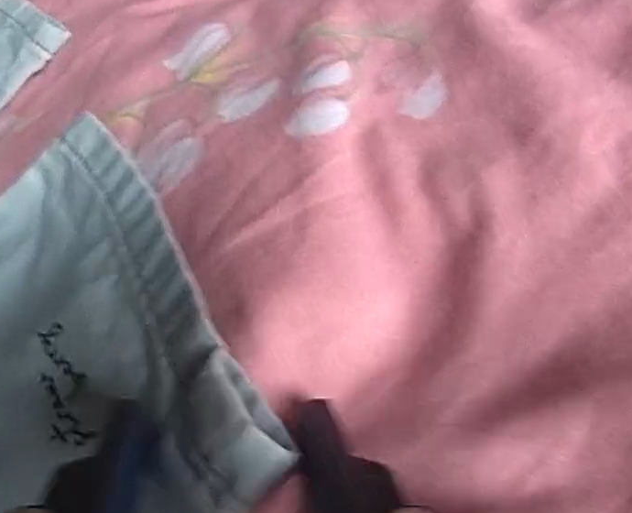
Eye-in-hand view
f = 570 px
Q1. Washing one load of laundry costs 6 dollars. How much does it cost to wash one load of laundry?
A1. Washing one load costs 6 dollars.

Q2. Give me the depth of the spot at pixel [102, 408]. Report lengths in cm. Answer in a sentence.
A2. Measured from the camera, the spot at pixel [102, 408] is 13.4 centimeters away.

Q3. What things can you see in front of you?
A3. I can see a pale blue-green garment with dark stitched lettering, a pink floral cloth, and my dark gripper fingers.

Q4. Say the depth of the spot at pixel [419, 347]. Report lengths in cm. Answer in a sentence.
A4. The distance between the lens and the spot at pixel [419, 347] is 12.1 centimeters.

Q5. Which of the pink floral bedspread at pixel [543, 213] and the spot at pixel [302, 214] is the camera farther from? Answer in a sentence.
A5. Between the pink floral bedspread at pixel [543, 213] and the spot at pixel [302, 214], the more distant from the lens is the spot at pixel [302, 214].

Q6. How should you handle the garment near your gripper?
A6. I should grip it gently by its thick hemmed edge and lift slowly so the cloth underneath isn't pulled along.

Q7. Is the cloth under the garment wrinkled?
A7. Yes, it has soft folds and creases in it.

